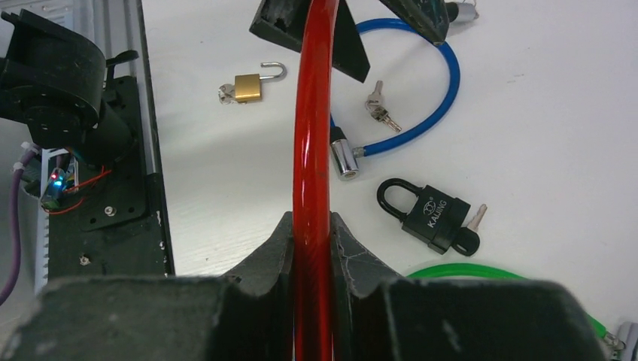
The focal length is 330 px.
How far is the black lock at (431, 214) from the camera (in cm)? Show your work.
Actual size ≈ 11.3 cm
Opposite edges: (381, 183), (478, 244)
Size in pixels = √((478 − 381)² + (244 − 183)²) = 115 px
Depth = focal length × actual size / size in pixels = 330 × 11.3 / 115 = 32.4 cm
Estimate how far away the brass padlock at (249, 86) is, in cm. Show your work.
Actual size ≈ 9.4 cm
Opposite edges: (220, 101), (286, 68)
Size in pixels = √((286 − 220)² + (101 − 68)²) = 74 px
Depth = focal length × actual size / size in pixels = 330 × 9.4 / 74 = 41.9 cm
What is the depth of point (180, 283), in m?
0.04
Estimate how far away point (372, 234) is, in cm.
33.7
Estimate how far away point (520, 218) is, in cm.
34.1
